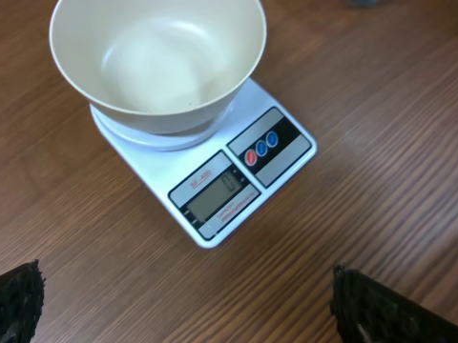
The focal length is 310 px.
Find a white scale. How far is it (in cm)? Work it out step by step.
Pixel: (213, 170)
Endpoints: (146, 183), (257, 84)
Size in pixels = sqrt((257 - 146)^2 + (183 - 84)^2) = 149 px
Real size: about 15.0 cm
Depth = focal length * real size / size in pixels = 310 * 15.0 / 149 = 31.2 cm
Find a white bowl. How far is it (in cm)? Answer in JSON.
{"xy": [157, 57], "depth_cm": 30.3}
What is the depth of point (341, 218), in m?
0.29
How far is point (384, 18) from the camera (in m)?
0.38
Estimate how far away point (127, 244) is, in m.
0.28
